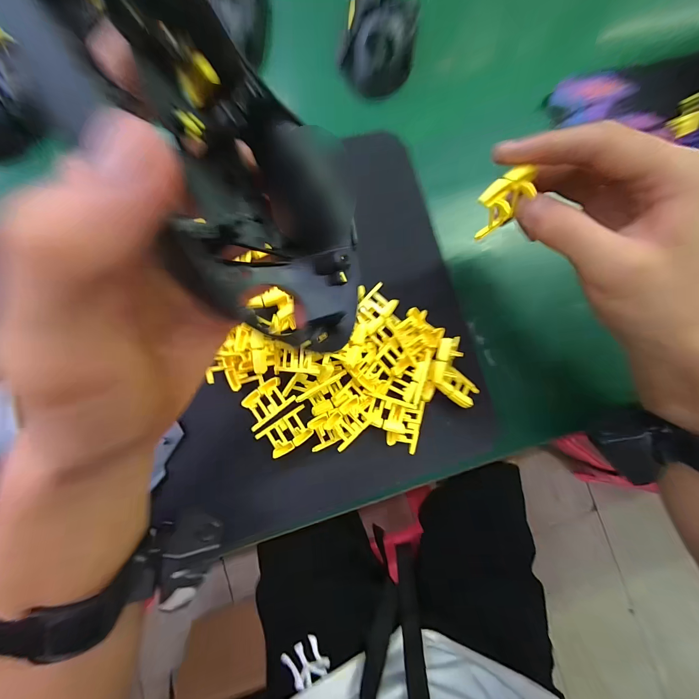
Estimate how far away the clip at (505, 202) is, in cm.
16.9
